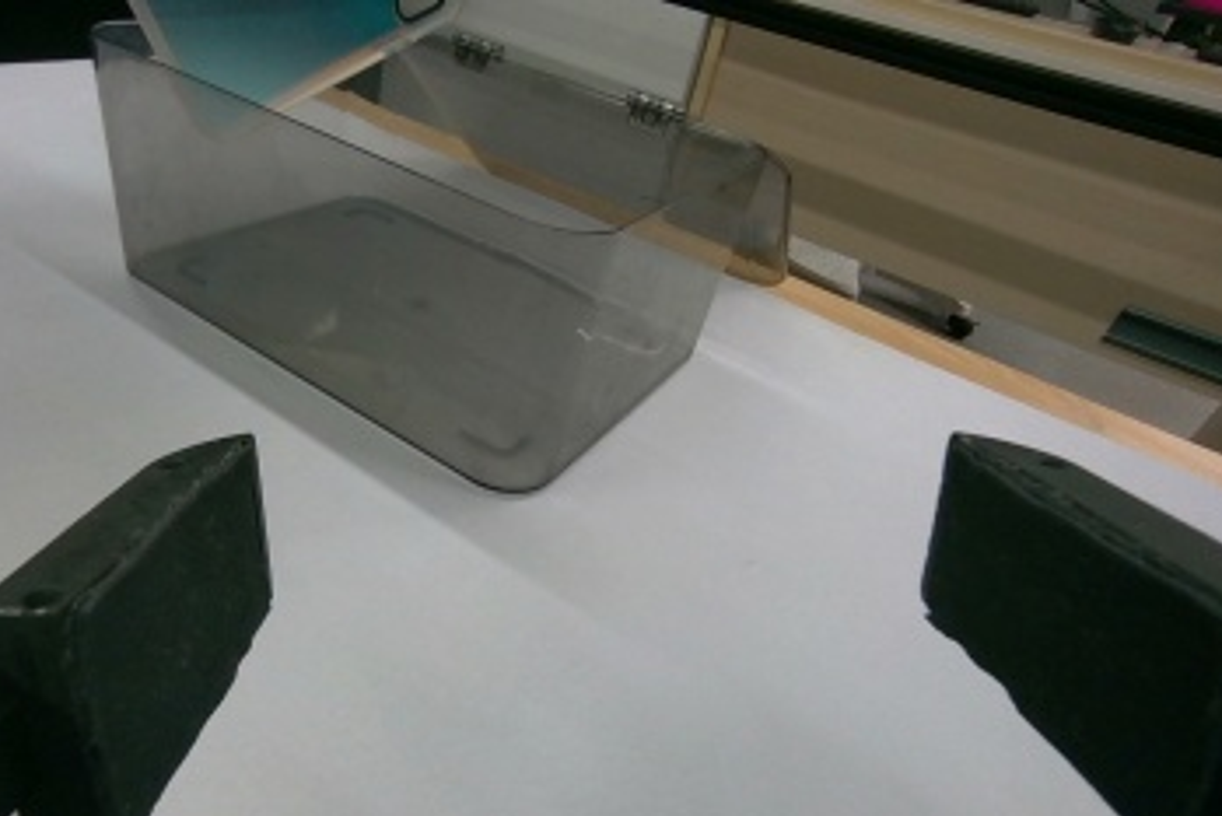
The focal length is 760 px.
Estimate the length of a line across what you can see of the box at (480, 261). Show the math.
Actual size ~ 24.8 cm
Endpoints: (108, 135), (695, 335)
Size in the image = sqrt((695 - 108)**2 + (335 - 135)**2) = 620 px
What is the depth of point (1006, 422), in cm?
36.9
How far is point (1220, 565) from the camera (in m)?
0.065
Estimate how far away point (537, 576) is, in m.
0.234
